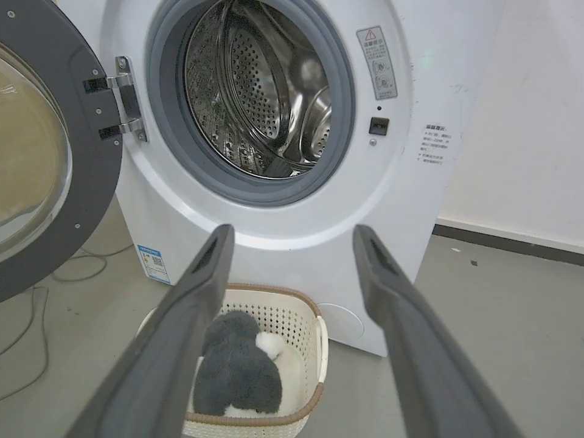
Input: Less than 0.9 metres between the lens and the door?
Output: yes
Input: Is point (288,253) nearer to the point the photo was taken from than point (479,36)?
Output: no
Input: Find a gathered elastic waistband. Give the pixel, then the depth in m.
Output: gathered elastic waistband not visible
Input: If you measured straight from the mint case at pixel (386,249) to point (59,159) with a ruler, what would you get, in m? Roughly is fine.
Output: not in the image
Input: Point (504,186) is how far from the camera, in m? Roughly is fine.
Output: 0.82 metres
